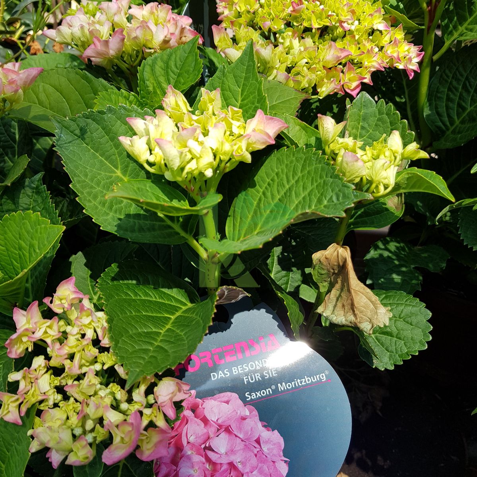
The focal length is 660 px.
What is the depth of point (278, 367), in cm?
38.3
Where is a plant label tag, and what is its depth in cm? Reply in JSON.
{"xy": [276, 385], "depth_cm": 37.8}
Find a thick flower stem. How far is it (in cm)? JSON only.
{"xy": [323, 293], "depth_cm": 40.0}
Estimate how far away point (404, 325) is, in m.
0.411
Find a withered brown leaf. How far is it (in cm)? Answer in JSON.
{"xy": [346, 291], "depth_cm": 37.0}
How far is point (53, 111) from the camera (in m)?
0.430
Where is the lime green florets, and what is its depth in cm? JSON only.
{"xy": [367, 158], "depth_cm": 35.3}
